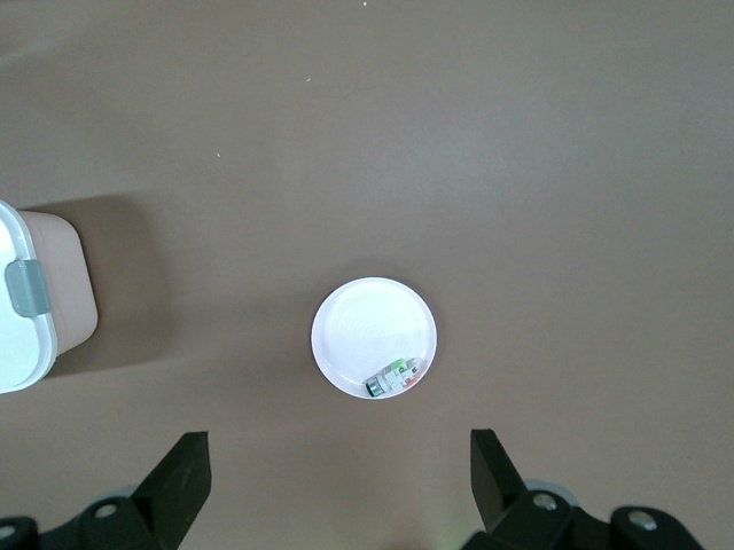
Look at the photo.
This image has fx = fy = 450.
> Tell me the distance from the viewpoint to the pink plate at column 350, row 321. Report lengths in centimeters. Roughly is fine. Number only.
66
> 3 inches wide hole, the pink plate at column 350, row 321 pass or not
no
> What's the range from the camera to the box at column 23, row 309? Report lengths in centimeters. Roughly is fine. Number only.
51
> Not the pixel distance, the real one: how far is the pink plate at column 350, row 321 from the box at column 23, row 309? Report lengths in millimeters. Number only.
403
